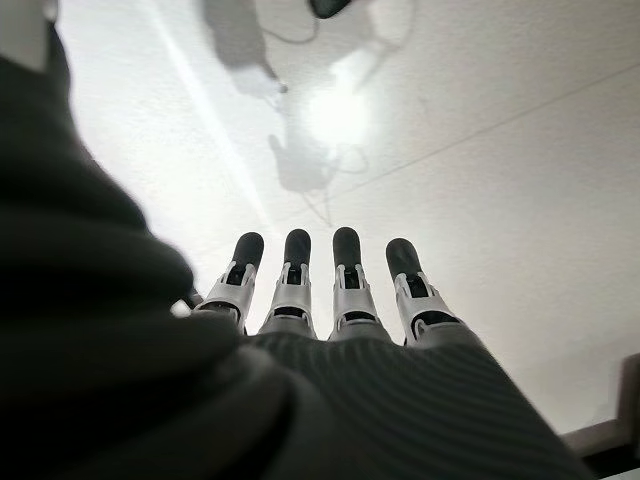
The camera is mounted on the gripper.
<question>From where this photo was taken, how far away is the spot at (147, 66)? A rough figure will do.</question>
<answer>Maybe 376mm.</answer>
<question>What's the 3D distance the spot at (147, 66) to the spot at (565, 69)? A rough figure will do.</question>
<answer>My estimate is 510mm.</answer>
<question>How far would I have to move to get from the spot at (92, 36) to the spot at (545, 164) in a straight line? A rough figure will do.</question>
<answer>Straight line: 614mm.</answer>
<question>From the camera, how far is the spot at (450, 138)? A rough figure will do.</question>
<answer>I'd estimate 396mm.</answer>
